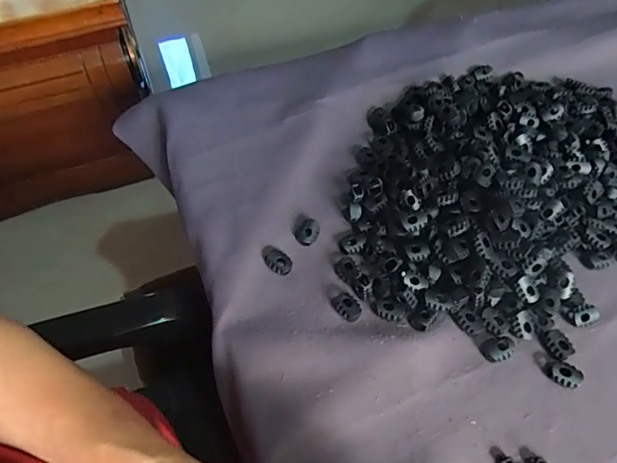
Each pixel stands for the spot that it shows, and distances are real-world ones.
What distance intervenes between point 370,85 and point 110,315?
0.33 meters

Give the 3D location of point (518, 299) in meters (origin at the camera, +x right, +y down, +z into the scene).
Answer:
(0.161, 0.052, 0.365)

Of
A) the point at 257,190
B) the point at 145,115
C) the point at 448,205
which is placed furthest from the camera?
the point at 145,115

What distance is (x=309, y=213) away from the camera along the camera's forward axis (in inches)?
16.12

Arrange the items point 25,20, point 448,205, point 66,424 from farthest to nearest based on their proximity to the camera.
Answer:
point 25,20, point 448,205, point 66,424

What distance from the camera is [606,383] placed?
340 mm

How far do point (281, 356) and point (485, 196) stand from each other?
7.86 inches

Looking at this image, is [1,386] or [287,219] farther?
[287,219]

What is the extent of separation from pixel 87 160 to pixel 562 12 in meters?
0.92

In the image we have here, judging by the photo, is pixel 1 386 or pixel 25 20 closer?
pixel 1 386

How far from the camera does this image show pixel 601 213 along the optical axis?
408 millimetres

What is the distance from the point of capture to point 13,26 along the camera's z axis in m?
0.73

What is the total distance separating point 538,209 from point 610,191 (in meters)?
0.09

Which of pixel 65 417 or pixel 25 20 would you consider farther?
pixel 25 20

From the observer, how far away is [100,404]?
288 mm

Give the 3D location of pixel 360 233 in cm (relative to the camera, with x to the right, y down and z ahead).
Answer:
(4.4, 0.2, 39.4)

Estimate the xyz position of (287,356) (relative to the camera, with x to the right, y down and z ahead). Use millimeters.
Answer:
(-15, 90, 340)

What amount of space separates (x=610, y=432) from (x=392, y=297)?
0.558 feet

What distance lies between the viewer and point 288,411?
322mm

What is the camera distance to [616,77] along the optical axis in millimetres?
518

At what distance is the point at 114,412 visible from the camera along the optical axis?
11.38 inches

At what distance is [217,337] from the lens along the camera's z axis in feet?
1.18

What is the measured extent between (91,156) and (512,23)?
2.810 ft
